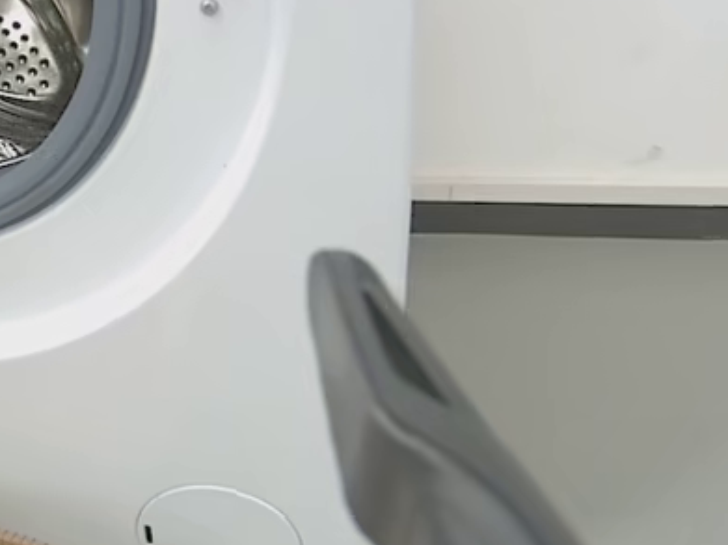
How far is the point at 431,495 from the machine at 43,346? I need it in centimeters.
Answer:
Roughly 50.3 centimetres.
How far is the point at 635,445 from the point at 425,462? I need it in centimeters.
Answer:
Roughly 84.0 centimetres.
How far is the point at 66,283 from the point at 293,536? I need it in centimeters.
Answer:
Roughly 22.9 centimetres.
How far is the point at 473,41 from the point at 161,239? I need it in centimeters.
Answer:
Roughly 63.4 centimetres.
